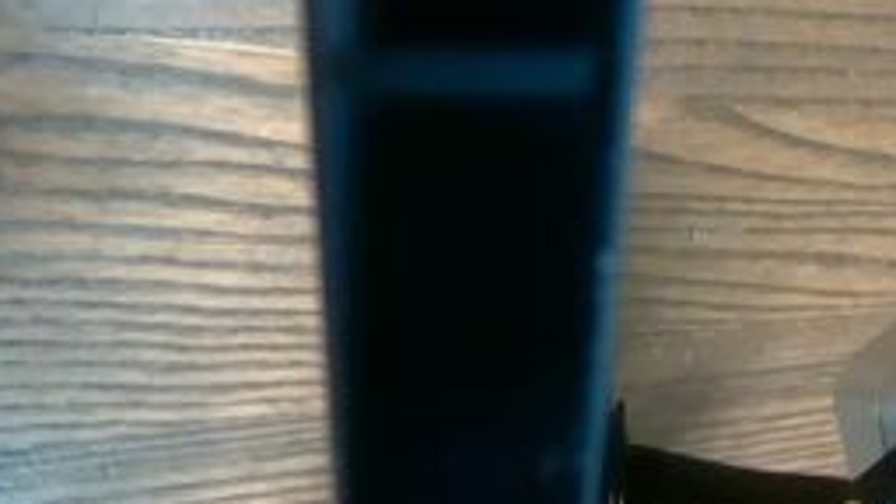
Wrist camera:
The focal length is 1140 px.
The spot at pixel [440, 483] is 147 mm above the tabletop.
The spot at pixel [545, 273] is 150 mm above the tabletop.
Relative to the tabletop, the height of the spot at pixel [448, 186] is 148 mm.
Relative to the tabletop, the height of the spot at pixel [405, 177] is 147 mm.
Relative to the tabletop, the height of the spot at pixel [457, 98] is 148 mm.
